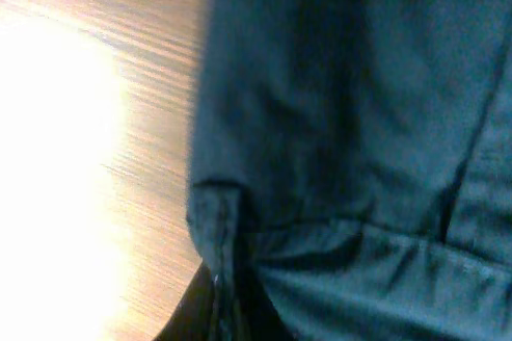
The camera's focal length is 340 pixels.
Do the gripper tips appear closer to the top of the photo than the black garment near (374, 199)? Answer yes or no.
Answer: No.
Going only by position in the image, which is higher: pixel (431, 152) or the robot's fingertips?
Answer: Pixel (431, 152).
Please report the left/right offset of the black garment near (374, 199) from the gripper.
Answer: 45 mm right.
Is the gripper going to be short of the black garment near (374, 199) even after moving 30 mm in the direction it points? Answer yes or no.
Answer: No.
